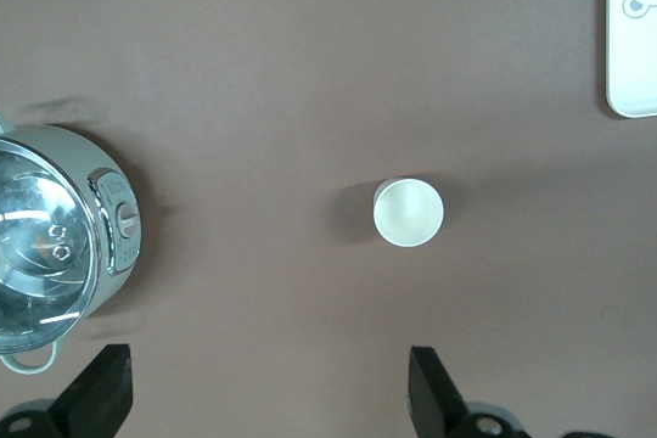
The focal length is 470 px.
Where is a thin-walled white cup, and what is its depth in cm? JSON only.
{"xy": [408, 206], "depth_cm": 56.1}
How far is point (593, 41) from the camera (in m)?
0.566
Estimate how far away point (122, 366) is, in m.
0.145
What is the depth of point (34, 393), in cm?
67.5
